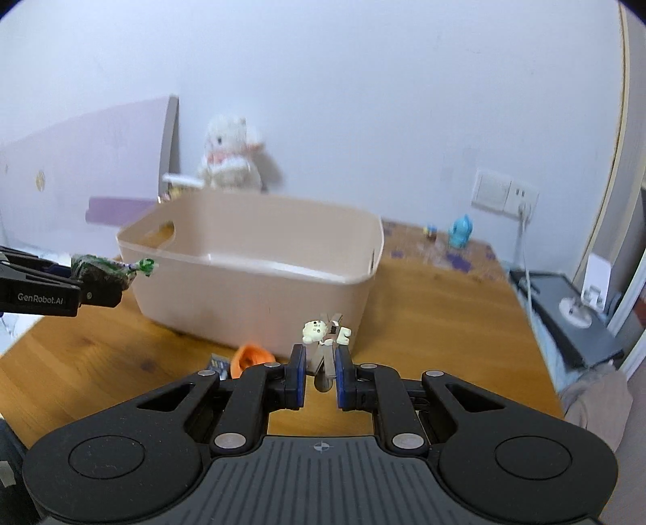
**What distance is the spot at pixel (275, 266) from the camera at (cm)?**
47 centimetres

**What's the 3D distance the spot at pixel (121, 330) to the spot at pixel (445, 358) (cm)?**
41 centimetres

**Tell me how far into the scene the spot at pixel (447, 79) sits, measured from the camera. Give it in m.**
0.51 metres

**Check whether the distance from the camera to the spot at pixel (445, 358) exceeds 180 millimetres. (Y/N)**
Y

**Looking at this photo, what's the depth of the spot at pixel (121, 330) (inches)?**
13 inches

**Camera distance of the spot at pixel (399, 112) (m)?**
0.58 metres

